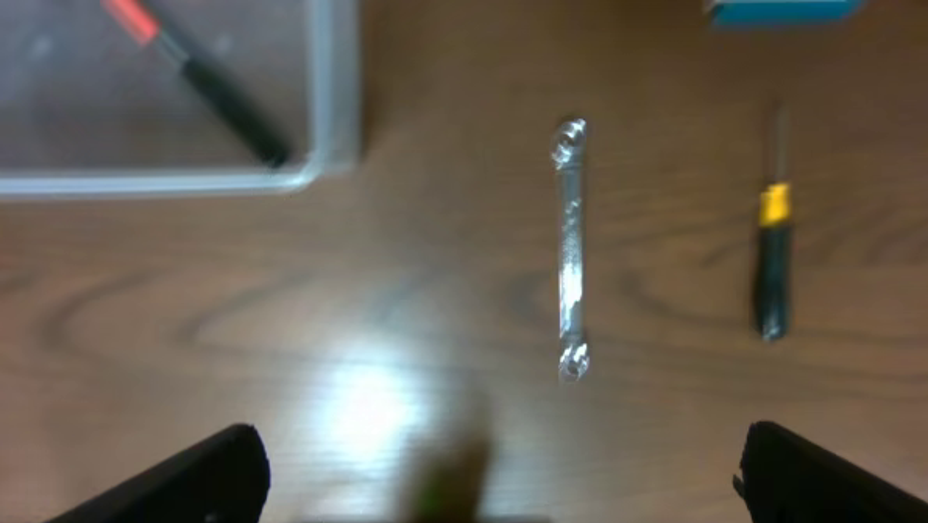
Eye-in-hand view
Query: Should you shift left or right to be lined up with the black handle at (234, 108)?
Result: left
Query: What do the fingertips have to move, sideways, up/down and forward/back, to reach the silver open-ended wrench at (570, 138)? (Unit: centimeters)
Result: right 4.7 centimeters, then up 1.8 centimeters, then forward 26.2 centimeters
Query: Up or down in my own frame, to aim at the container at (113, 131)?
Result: up
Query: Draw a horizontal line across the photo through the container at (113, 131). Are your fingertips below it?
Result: yes
